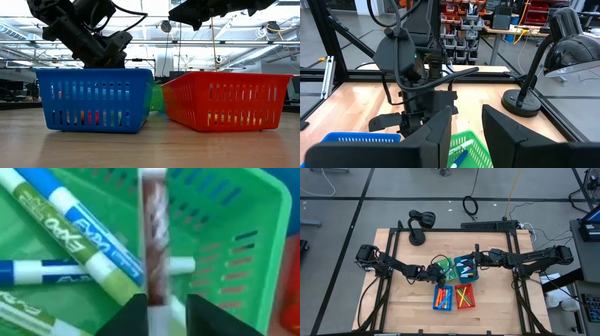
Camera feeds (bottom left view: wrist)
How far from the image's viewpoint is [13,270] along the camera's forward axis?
130 mm

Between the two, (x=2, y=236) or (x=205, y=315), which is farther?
(x=2, y=236)

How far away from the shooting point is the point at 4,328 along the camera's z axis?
13.0cm

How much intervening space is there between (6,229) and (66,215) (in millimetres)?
32

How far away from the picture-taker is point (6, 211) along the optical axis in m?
0.149

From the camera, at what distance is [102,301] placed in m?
0.151

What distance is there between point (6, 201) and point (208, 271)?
0.355ft

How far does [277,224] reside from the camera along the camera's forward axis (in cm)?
12.9

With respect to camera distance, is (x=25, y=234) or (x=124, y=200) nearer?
(x=25, y=234)

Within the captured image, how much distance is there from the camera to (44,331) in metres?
0.113

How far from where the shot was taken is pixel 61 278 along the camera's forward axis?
0.139m

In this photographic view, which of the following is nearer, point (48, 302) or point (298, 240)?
point (48, 302)

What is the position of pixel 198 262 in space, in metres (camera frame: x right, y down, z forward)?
(0.026, 0.006, 0.173)

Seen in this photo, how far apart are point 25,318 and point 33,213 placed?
0.168ft

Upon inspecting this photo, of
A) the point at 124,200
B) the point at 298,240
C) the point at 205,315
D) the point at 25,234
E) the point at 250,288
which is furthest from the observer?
the point at 298,240

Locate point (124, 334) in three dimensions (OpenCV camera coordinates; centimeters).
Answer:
(-0.6, 2.0, 7.4)

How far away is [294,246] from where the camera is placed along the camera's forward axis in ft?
0.734

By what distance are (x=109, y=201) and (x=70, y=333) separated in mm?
82

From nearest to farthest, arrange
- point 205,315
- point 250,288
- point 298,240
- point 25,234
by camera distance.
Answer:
point 205,315, point 250,288, point 25,234, point 298,240

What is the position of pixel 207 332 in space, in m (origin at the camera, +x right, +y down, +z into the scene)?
(0.015, 0.021, 0.082)

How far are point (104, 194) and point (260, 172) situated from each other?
0.271 ft

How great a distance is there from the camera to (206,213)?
0.538 feet

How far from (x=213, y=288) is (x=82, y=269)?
6.3cm
